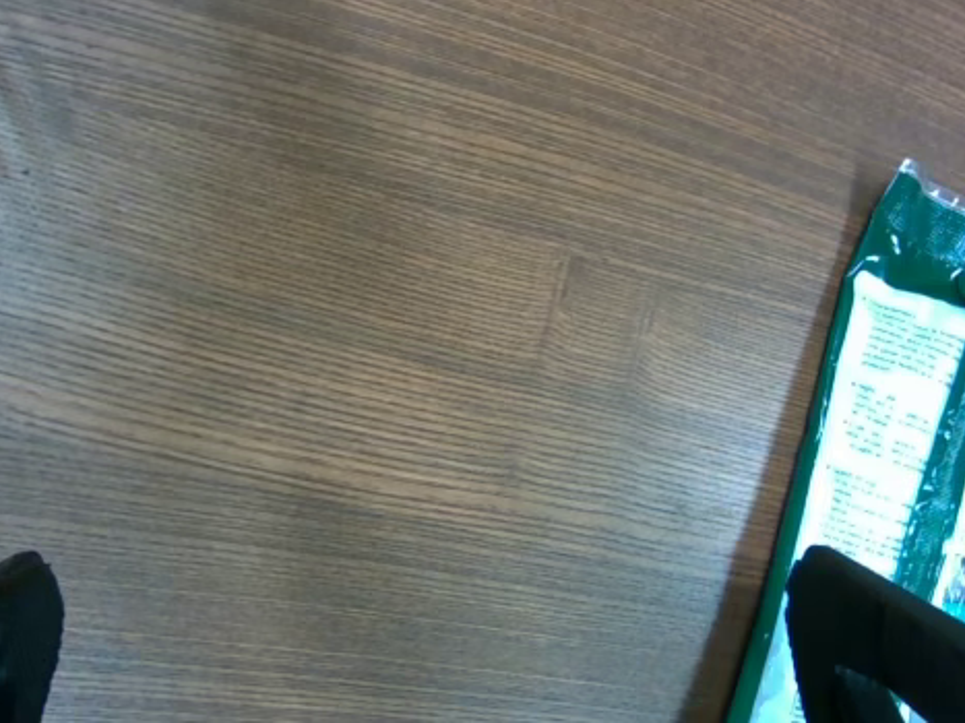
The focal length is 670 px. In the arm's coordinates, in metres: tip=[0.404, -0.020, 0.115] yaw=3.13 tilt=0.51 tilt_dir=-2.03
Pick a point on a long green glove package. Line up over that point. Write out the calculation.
Long green glove package: at (945, 447)
Going straight down, the gripper lands at: (343, 454)
Error right in the picture ≈ 0.235 m
Error up in the picture ≈ -0.001 m
Picture right, in the arm's axes = (cos(yaw), sin(yaw)) = (cos(3.13), sin(3.13)) = (-1.000, 0.012)
Picture up, in the arm's axes = (-sin(yaw), cos(yaw)) = (-0.012, -1.000)
Move = error right × picture right + error up × picture up = 0.235 × (-1.000, 0.012) + (-0.001) × (-0.012, -1.000) = (-0.235, 0.004) m
Goal = tip + move = (0.404, -0.020) + (-0.235, 0.004) = (0.169, -0.016) m
Distance to move = √((-0.235)² + 0.004²) = 0.235 m
Lined up before moving (within 0.02 m)? 0.235 ≥ 0.02, so no
